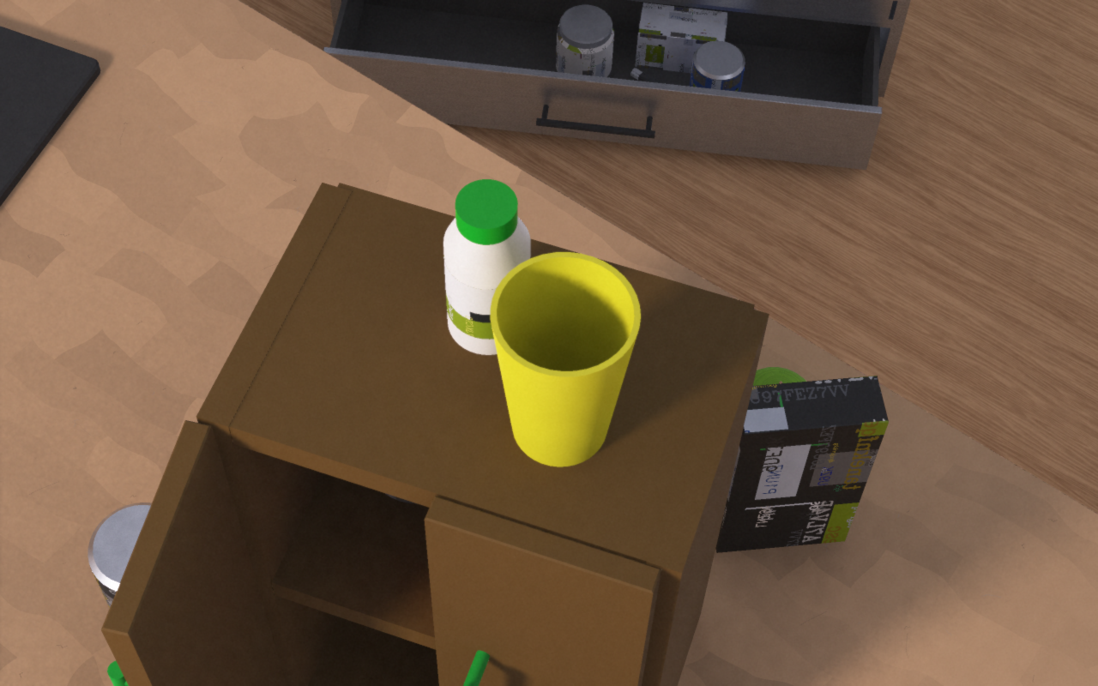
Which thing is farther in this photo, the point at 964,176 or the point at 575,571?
the point at 964,176

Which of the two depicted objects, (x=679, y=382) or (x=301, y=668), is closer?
(x=679, y=382)

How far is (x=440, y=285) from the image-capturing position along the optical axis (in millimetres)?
916

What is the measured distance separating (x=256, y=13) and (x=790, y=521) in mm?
686

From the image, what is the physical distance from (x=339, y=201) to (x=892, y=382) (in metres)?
1.477

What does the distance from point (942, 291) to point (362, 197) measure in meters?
1.573

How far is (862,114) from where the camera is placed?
2.374 m

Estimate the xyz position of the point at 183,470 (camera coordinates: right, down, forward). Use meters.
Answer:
(-0.182, 0.063, 0.852)

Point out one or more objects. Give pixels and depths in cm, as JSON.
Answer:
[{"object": "bottle", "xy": [480, 259], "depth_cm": 82.9}]

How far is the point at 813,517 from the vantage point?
1.229 meters

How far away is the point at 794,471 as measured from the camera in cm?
116.6

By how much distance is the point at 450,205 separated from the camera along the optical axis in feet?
4.696

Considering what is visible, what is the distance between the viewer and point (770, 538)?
4.100 ft

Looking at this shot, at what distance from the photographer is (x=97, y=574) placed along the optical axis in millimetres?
1112

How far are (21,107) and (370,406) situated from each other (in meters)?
0.728

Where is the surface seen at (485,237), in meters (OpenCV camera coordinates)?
(-0.030, -0.050, 0.817)

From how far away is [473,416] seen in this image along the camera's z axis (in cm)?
87.3
